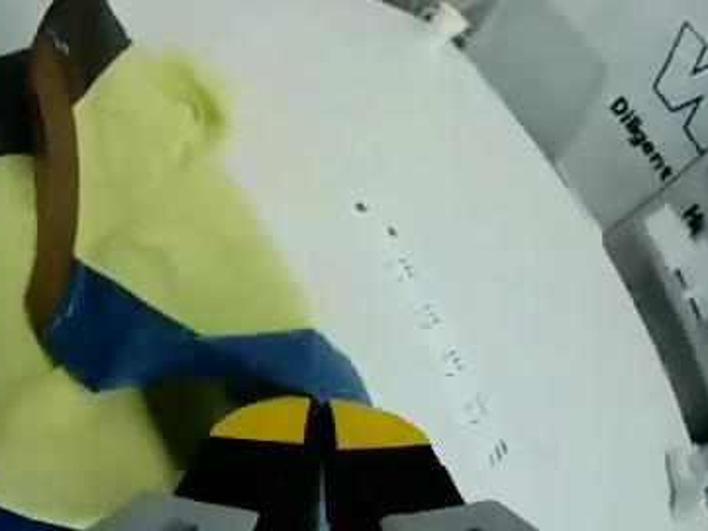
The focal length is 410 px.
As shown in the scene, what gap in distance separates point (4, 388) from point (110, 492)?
0.06 m

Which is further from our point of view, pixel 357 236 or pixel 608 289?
pixel 608 289

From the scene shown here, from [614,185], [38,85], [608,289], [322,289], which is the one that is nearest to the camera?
[38,85]

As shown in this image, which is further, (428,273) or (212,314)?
(428,273)

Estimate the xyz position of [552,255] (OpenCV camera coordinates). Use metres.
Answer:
(0.269, -0.006, 0.519)

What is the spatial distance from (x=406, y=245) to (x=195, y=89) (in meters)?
0.20

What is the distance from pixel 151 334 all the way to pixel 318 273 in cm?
12.9

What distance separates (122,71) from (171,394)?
0.21m

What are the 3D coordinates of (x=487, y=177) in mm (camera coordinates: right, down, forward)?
(176, -110, 513)

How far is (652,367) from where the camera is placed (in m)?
0.60

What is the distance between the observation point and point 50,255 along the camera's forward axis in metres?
0.16

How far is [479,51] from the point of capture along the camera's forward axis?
34.65 inches

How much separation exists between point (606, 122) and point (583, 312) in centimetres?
201.5

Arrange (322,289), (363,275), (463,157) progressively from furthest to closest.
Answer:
(463,157) → (363,275) → (322,289)

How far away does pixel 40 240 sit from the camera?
16.3cm

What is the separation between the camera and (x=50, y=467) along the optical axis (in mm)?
118

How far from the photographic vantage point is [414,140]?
1.462ft

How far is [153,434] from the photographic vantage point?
0.16 meters

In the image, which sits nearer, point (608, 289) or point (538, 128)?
point (608, 289)

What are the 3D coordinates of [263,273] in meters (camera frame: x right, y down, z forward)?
(-0.053, 0.005, 0.240)

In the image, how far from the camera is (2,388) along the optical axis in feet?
0.40

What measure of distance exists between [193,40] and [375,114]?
207mm

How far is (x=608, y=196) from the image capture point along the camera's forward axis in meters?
2.04
